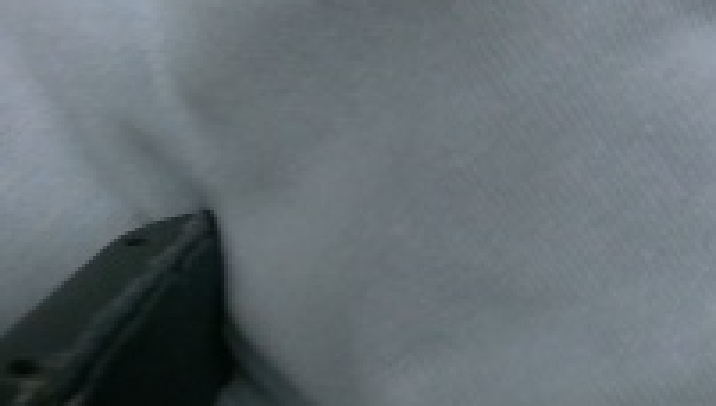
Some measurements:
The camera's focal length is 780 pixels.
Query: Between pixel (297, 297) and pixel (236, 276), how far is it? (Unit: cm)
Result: About 0.9 cm apart.
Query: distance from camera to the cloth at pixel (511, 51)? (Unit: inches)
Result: Looks like 3.2 in.
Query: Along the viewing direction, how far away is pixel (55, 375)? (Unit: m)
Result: I'd estimate 0.065 m.
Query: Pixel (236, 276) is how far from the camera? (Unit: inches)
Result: Somewhere near 3.6 in.
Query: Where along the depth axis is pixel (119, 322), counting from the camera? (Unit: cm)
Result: Maybe 7.4 cm.
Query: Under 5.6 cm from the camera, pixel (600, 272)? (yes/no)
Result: No
